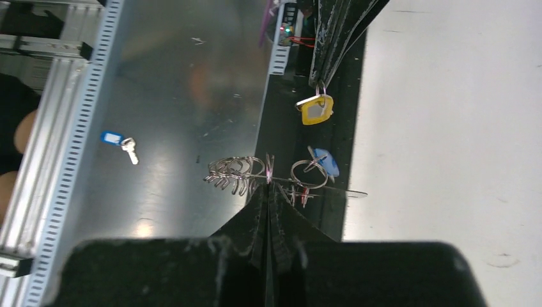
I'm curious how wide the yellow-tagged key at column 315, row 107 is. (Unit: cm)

2.3 cm

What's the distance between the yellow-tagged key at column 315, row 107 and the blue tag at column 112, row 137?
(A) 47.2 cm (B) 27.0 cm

A

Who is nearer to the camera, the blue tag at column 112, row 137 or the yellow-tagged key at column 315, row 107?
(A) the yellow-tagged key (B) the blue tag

A

